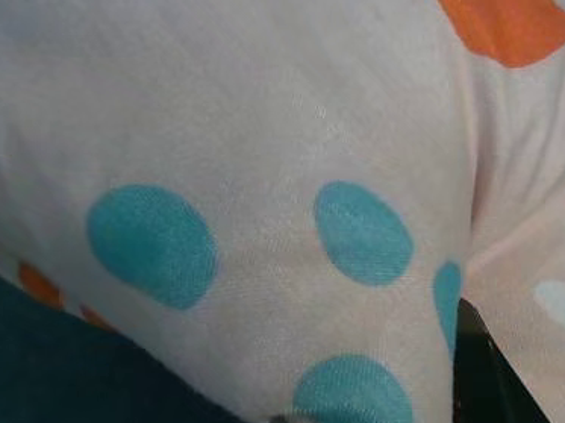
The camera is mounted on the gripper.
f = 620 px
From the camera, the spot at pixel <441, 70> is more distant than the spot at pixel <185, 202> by 25 mm.
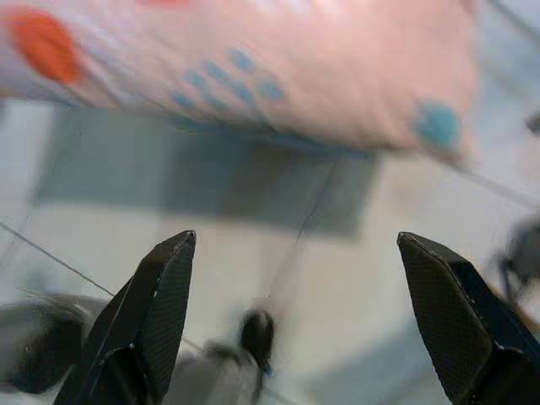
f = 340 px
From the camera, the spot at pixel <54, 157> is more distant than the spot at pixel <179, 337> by 809 mm.
